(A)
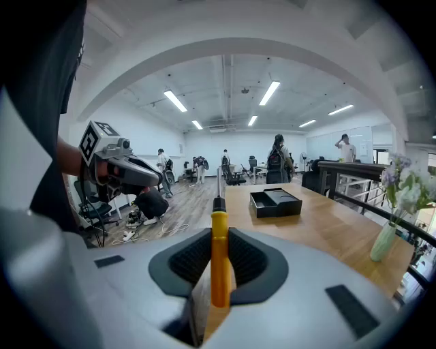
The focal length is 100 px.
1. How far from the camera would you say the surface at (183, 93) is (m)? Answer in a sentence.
The surface at (183, 93) appears at a camera distance of 2.68 meters.
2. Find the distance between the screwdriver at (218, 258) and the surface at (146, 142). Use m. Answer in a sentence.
Going straight from the screwdriver at (218, 258) to the surface at (146, 142) covers 4.22 meters.
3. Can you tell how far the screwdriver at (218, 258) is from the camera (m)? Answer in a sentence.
The distance from the camera to the screwdriver at (218, 258) comes out to 0.10 meters.
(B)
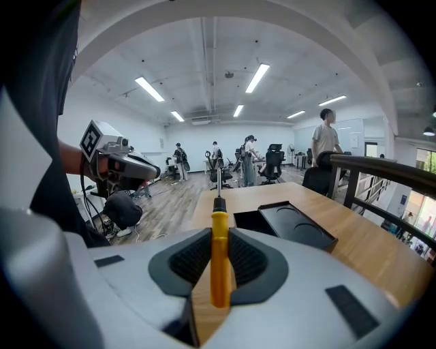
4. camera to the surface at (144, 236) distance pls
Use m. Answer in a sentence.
In camera coordinates, the surface at (144, 236) has a depth of 1.23 meters.
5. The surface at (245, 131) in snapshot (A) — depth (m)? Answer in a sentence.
The range from the camera to the surface at (245, 131) in snapshot (A) is 5.64 meters.
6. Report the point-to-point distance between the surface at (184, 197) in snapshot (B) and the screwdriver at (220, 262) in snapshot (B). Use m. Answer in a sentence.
The surface at (184, 197) in snapshot (B) and the screwdriver at (220, 262) in snapshot (B) are 2.76 meters apart.
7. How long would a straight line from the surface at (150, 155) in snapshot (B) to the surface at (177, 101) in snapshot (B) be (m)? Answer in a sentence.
The distance of the surface at (150, 155) in snapshot (B) from the surface at (177, 101) in snapshot (B) is about 2.53 meters.
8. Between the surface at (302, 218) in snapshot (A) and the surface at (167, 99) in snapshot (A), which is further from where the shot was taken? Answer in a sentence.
Of the surface at (167, 99) in snapshot (A) and the surface at (302, 218) in snapshot (A), the camera is farther from the surface at (167, 99) in snapshot (A).
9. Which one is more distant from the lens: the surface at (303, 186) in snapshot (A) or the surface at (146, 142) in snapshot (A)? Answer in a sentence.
For the surface at (303, 186) in snapshot (A) versus the surface at (146, 142) in snapshot (A), the deeper object is the surface at (146, 142) in snapshot (A).
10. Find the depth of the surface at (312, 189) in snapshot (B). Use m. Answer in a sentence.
The depth of the surface at (312, 189) in snapshot (B) is 0.77 meters.
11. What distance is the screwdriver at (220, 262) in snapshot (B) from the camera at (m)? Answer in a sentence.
From where the picture was taken, the screwdriver at (220, 262) in snapshot (B) is about 0.09 meters away.
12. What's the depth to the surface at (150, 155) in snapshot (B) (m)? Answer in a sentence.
Along the camera's viewing axis, the surface at (150, 155) in snapshot (B) is 3.99 meters out.
